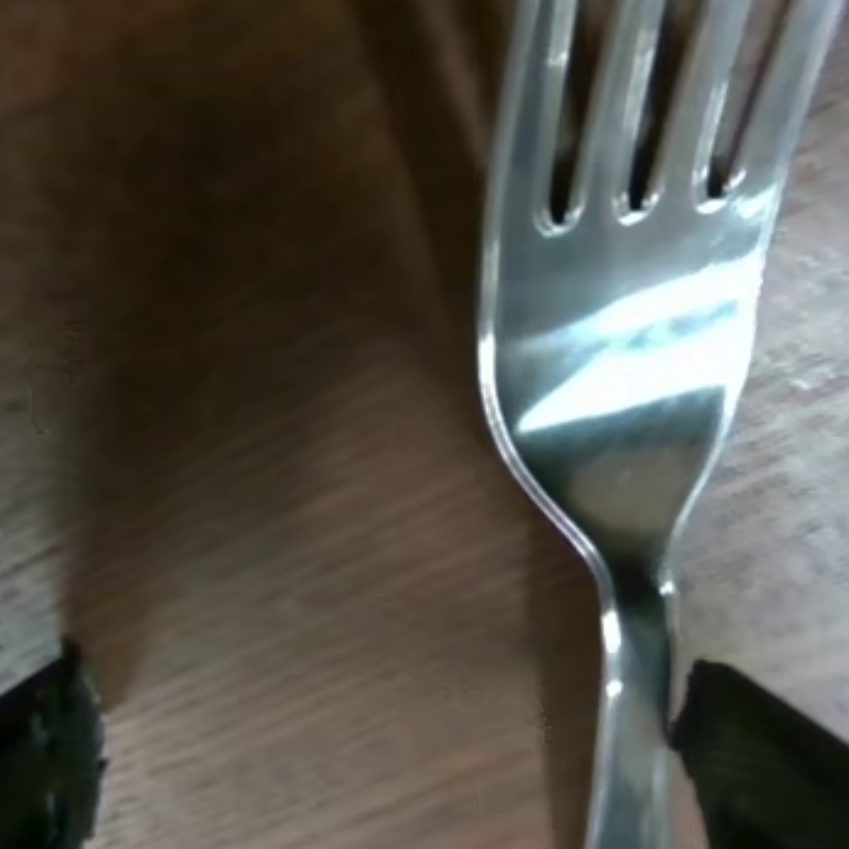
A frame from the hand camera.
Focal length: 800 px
You point straight at the fork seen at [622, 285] after moving 2.2 cm to the right and 5.1 cm up.
